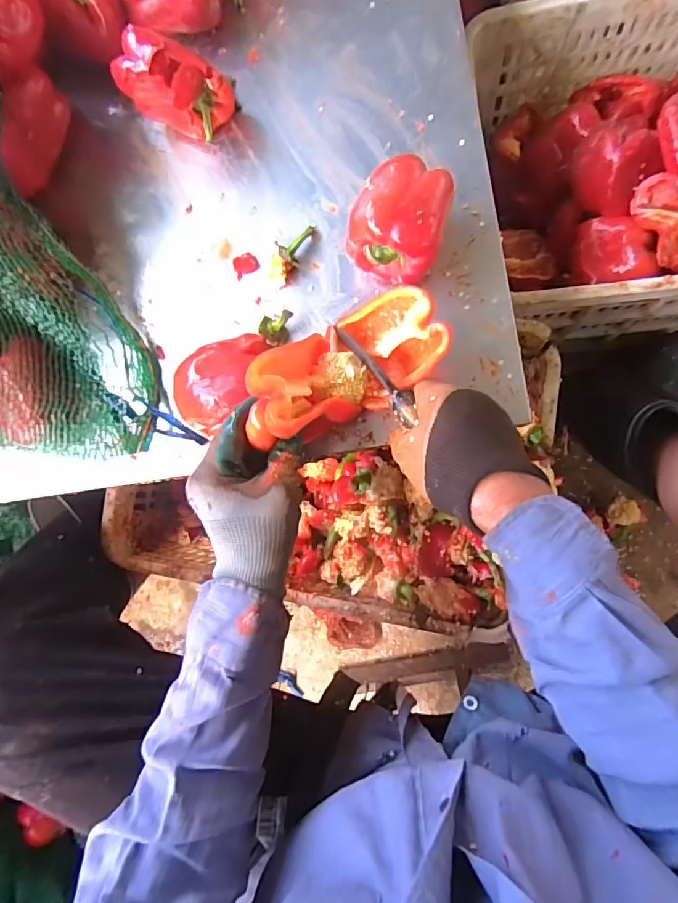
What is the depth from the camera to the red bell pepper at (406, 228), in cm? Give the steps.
Edge pixels: (439, 168), (384, 285)
Real size parallel to the image plane ≈ 11.3 cm
Size in pixels = √((439 - 384)² + (285 - 168)²) = 129 px
Focal length ≈ 480 px
Distance from the camera = focal length · real size / size in pixels = 480 · 11.3 / 129 = 42.0 cm
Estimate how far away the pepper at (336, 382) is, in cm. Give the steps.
Edge pixels: (246, 427), (450, 329)
Real size parallel to the image plane ≈ 18.4 cm
Size in pixels = √((450 - 246)² + (427 - 329)²) = 226 px
Distance from the camera = focal length · real size / size in pixels = 480 · 18.4 / 226 = 39.1 cm
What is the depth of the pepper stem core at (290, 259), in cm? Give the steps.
Edge pixels: (311, 226), (279, 285)
Real size parallel to the image plane ≈ 6.6 cm
Size in pixels = √((311 - 279)² + (285 - 226)²) = 67 px
Distance from the camera = focal length · real size / size in pixels = 480 · 6.6 / 67 = 47.3 cm
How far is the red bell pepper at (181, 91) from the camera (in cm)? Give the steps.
Edge pixels: (115, 58), (232, 117)
Real size parallel to the image plane ≈ 12.8 cm
Size in pixels = √((232 - 115)² + (117 - 58)²) = 131 px
Distance from the camera = focal length · real size / size in pixels = 480 · 12.8 / 131 = 46.9 cm
